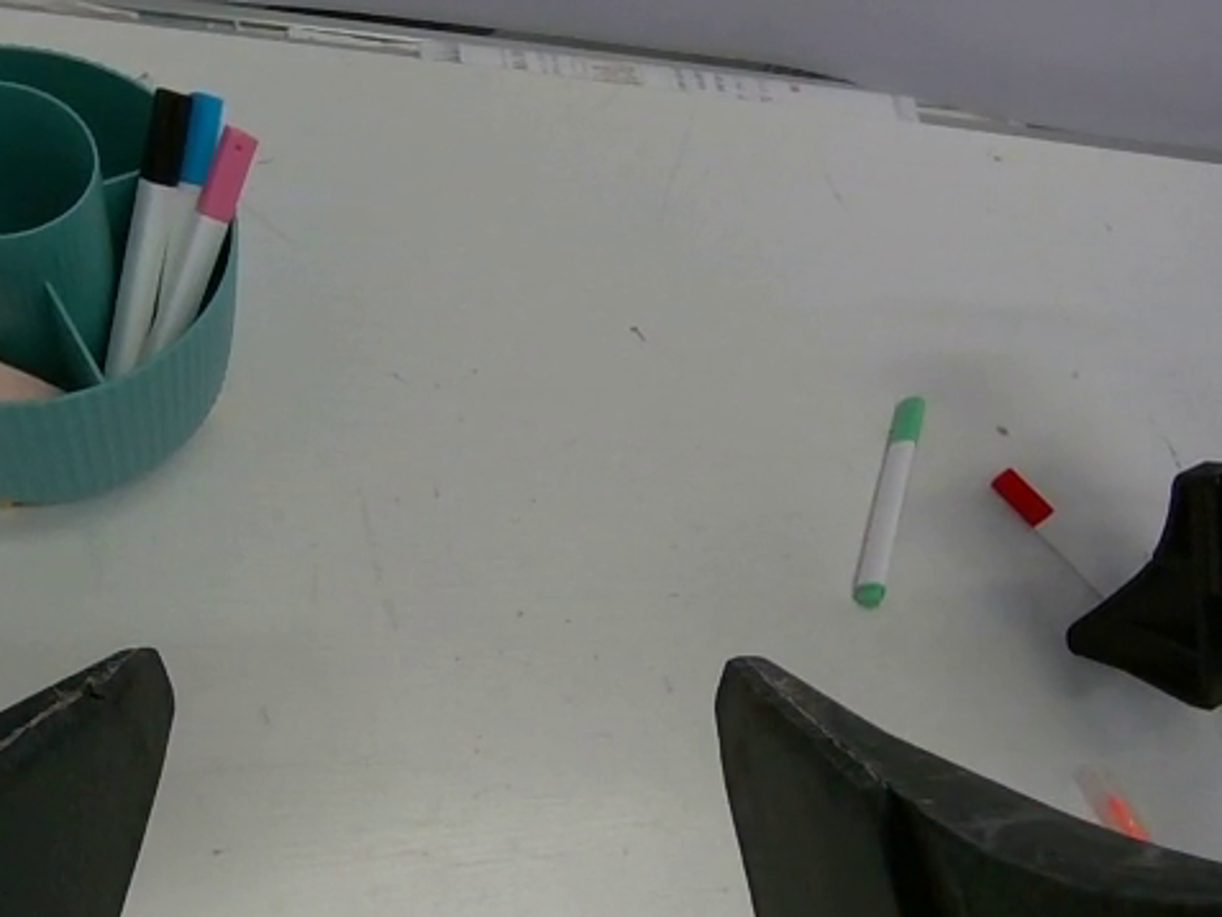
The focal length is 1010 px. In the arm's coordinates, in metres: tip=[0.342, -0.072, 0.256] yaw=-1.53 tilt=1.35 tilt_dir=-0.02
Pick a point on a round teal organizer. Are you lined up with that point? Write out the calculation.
Round teal organizer: at (8, 277)
Spot straight below the gripper: (291, 899)
Offset right in the picture ≈ -0.113 m
Offset up in the picture ≈ 0.170 m
Picture right, in the arm's axes = (cos(yaw), sin(yaw)) = (cos(-1.53), sin(-1.53)) = (0.041, -0.999)
Picture up, in the arm's axes = (-sin(yaw), cos(yaw)) = (0.999, 0.041)
Move = offset right × picture right + offset up × picture up = -0.113 × (0.041, -0.999) + 0.170 × (0.999, 0.041) = (0.165, 0.120) m
Target = tip + move = (0.342, -0.072) + (0.165, 0.120) = (0.507, 0.048) m
Length of the move = √(0.165² + 0.120²) = 0.204 m
Lined up (within 0.02 m)? 0.204 ≥ 0.02, so no
